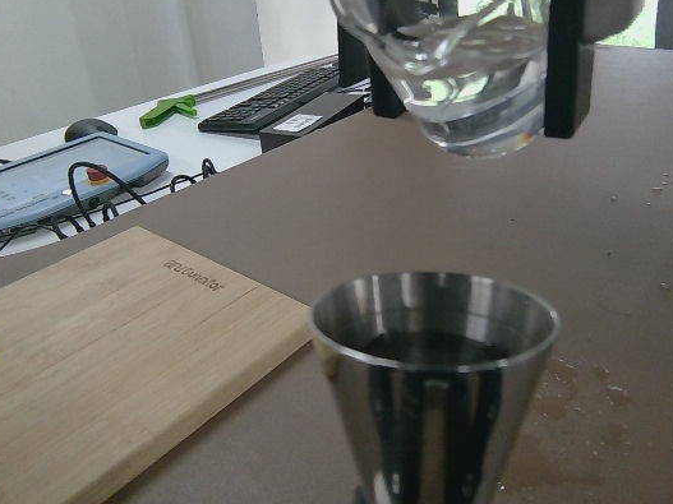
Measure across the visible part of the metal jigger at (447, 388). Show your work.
Actual size ≈ 3.7 cm
Edges: (332, 388), (534, 388)
Apparent size = 534 − 332 = 202 px
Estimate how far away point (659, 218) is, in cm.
55.8
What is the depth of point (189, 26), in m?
2.48
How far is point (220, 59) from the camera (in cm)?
249.7
